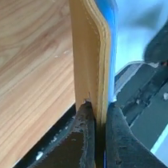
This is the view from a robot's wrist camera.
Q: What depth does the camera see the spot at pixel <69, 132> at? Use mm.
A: about 110 millimeters
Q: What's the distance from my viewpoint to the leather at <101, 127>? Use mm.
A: about 118 millimeters
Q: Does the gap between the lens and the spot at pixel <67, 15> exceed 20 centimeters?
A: yes
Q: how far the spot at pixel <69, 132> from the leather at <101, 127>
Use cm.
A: about 1.3 centimeters
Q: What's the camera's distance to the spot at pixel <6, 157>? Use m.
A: about 0.259 meters
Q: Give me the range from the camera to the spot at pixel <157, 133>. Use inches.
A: about 16.2 inches
